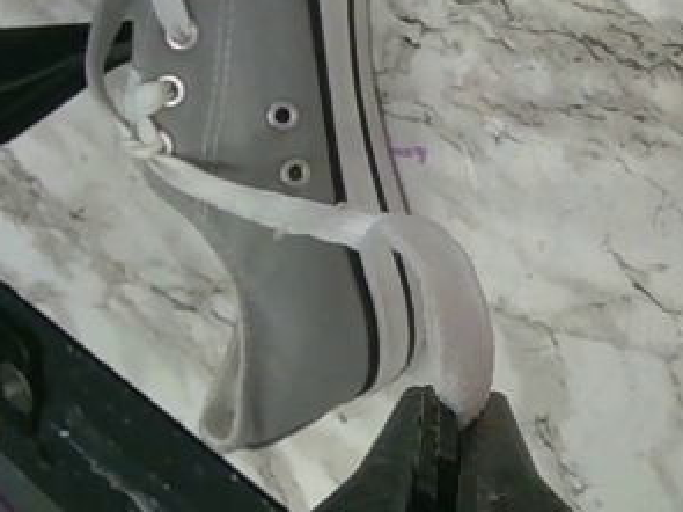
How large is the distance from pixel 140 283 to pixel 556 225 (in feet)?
0.769

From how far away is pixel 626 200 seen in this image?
27.6 cm

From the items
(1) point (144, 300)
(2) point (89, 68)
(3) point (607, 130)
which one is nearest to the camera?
(3) point (607, 130)

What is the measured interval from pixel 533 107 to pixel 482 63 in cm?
2.1

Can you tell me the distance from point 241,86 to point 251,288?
0.060m

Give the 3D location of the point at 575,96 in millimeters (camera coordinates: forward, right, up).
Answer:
(276, 66, 45)

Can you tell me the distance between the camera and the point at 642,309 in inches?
11.16

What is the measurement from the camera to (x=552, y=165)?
0.289m

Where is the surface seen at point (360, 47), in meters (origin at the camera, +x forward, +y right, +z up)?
(0.315, 0.007, 0.064)

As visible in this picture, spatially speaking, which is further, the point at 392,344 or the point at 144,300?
the point at 144,300

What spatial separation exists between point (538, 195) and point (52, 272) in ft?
1.003

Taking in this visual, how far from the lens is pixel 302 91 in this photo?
0.302m

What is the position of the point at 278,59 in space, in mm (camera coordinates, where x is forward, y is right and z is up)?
(296, -17, 56)

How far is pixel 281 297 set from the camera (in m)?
0.314

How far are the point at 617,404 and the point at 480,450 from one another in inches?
8.04

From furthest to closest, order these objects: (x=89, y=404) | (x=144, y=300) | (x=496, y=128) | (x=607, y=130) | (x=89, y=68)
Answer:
(x=89, y=404)
(x=144, y=300)
(x=89, y=68)
(x=496, y=128)
(x=607, y=130)

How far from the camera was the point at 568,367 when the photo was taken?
311mm

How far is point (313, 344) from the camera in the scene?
0.322m

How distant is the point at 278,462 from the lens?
1.451 ft

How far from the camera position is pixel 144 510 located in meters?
0.539

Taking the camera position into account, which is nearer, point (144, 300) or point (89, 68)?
point (89, 68)
